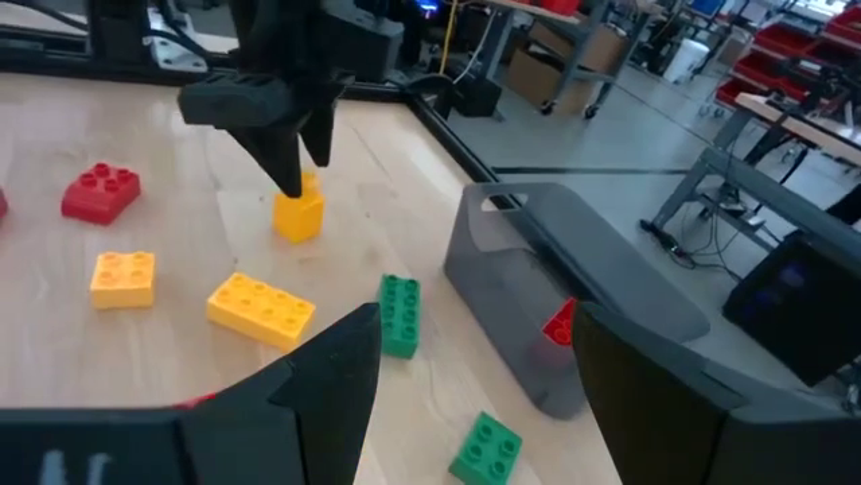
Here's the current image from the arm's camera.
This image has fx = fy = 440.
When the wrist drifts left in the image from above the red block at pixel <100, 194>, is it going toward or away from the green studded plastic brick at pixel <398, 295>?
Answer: Away from
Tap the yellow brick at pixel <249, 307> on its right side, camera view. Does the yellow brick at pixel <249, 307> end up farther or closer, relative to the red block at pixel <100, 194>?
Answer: Closer
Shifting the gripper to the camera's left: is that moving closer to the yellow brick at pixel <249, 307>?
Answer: Yes
